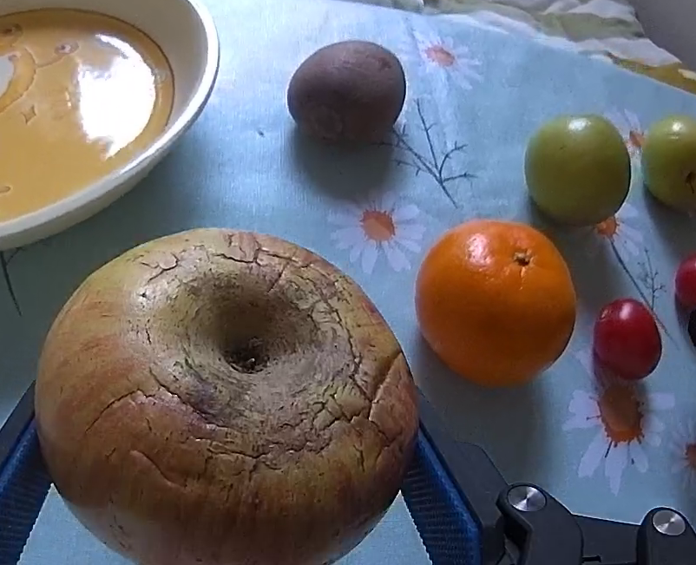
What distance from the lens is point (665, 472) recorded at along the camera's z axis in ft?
0.622

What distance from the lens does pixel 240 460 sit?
0.071m

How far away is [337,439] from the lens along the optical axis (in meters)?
0.079

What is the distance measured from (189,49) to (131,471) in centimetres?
19.6

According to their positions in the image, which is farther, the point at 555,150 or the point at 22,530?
the point at 555,150

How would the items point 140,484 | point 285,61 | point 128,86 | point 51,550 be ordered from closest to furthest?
point 140,484
point 51,550
point 128,86
point 285,61

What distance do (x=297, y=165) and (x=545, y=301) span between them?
0.385ft

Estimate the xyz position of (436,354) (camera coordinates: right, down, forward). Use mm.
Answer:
(33, 26, 192)

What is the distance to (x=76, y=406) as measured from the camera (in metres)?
0.073

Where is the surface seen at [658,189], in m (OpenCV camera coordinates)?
(0.178, -0.047, 0.262)

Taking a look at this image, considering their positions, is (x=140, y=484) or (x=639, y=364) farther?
(x=639, y=364)

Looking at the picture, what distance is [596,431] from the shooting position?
0.192 m

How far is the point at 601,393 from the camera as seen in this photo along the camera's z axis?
0.660 feet

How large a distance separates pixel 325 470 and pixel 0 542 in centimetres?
5.4

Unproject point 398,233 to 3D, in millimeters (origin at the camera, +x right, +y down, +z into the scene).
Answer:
(21, -20, 216)

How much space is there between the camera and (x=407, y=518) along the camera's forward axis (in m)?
0.159

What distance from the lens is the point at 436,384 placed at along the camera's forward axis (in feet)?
0.610

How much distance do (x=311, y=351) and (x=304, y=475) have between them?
0.021 m

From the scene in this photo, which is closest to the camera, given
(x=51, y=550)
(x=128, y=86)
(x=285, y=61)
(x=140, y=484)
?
(x=140, y=484)

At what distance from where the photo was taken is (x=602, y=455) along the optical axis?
0.187 metres

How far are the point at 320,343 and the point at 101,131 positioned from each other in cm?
16.4

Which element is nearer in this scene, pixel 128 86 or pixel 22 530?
pixel 22 530

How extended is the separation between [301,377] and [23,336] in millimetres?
125
